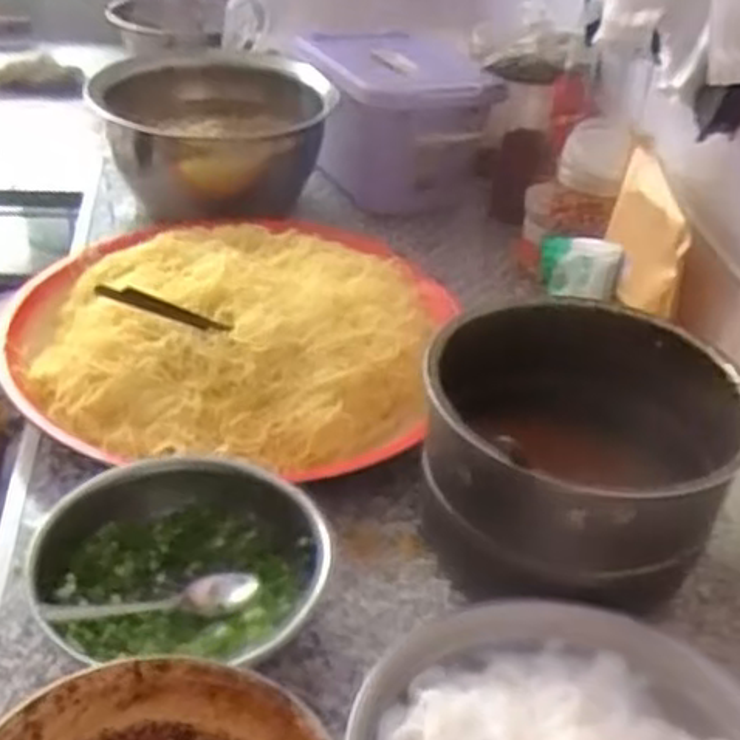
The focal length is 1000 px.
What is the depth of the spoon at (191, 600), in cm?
69.2
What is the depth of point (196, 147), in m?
1.187
